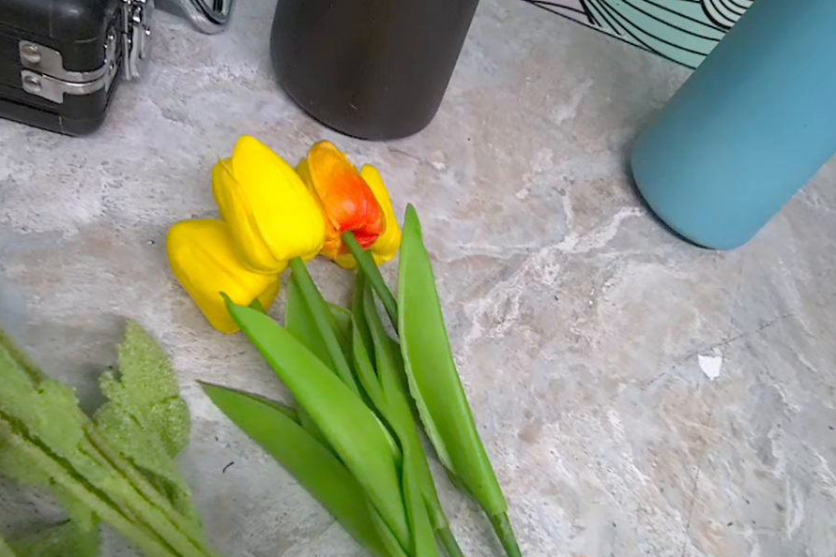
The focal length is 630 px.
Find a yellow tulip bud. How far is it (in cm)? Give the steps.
Location: (271, 214)
Edges: (239, 141), (291, 259)
Span in the image = √((291 - 239)² + (259 - 141)²) = 129 px
Actual span ≈ 4.4 cm
Distance = focal length · actual span / span in the image = 630 · 4.4 / 129 = 21.5 cm
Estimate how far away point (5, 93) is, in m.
0.259
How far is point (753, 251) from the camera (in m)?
0.454
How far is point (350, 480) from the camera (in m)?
0.236
